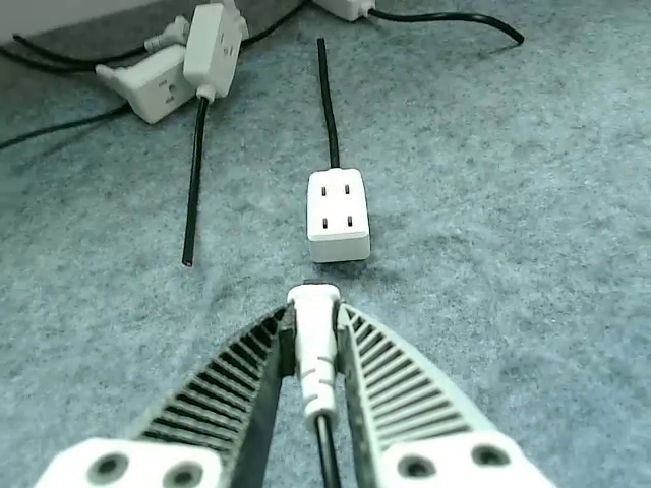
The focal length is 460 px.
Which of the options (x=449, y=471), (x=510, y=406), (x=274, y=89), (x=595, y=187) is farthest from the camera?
(x=274, y=89)

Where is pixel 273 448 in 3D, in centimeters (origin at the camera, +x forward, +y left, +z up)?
(18.5, 2.1, -8.2)

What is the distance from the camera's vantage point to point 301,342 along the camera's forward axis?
123 mm

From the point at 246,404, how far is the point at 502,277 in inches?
6.60

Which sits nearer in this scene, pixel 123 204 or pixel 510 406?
pixel 510 406

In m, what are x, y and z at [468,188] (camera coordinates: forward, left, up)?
(0.258, -0.080, 0.032)

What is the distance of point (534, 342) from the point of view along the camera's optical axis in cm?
20.4

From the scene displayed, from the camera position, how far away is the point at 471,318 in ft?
0.696

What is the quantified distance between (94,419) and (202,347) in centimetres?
5.3

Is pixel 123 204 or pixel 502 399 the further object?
pixel 123 204

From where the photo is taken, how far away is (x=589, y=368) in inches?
7.68

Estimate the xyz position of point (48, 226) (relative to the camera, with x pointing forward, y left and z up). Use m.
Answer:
(0.264, 0.159, 0.011)

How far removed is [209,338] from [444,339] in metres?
0.108

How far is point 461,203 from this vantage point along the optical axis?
0.827 ft

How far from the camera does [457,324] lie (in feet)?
0.692

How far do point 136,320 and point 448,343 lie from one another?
148 millimetres

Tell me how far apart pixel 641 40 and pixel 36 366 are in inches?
17.32

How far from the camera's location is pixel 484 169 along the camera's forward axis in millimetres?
267

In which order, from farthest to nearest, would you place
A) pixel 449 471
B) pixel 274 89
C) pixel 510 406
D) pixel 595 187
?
pixel 274 89, pixel 595 187, pixel 510 406, pixel 449 471

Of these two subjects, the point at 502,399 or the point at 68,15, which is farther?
the point at 68,15

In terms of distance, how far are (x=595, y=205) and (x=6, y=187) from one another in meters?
0.344

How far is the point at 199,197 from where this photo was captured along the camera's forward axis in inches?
10.56

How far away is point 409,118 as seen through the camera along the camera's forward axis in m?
0.298
